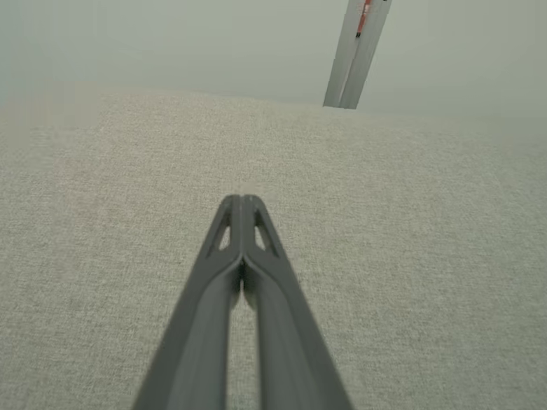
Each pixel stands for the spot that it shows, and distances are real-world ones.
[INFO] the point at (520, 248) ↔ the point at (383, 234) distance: 0.10 m.
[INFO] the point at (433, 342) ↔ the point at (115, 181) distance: 0.24 m.
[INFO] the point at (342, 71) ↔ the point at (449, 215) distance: 0.53 m.
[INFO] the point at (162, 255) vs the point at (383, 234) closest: The point at (162, 255).
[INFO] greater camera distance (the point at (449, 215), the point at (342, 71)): The point at (342, 71).
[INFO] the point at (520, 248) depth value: 0.27 m.
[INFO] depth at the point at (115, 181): 0.26 m.
